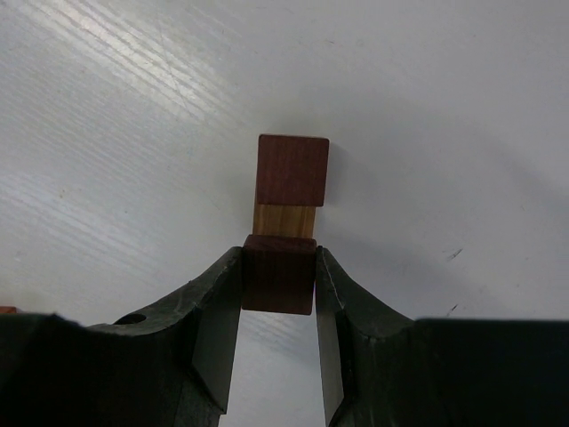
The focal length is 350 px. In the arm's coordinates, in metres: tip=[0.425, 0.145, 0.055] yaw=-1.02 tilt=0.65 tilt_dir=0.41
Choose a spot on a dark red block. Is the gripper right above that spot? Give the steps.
Dark red block: pixel (279, 264)
Going straight down, the gripper lands at: (278, 255)
Gap right in the picture ≈ -0.001 m
Gap up in the picture ≈ -0.001 m
Picture right, in the arm's axes = (cos(yaw), sin(yaw)) = (cos(-1.02), sin(-1.02)) = (0.523, -0.852)
Picture up, in the arm's axes = (-sin(yaw), cos(yaw)) = (0.852, 0.523)
Move = gap right × picture right + gap up × picture up = -0.001 × (0.523, -0.852) + (-0.001) × (0.852, 0.523) = (-0.001, 0.000) m
New position = tip + move = (0.425, 0.145) + (-0.001, 0.000) = (0.424, 0.145) m
Length of the move = √((-0.001)² + 0.000²) = 0.001 m
Lined up (within 0.02 m)? 0.001 < 0.02, so yes
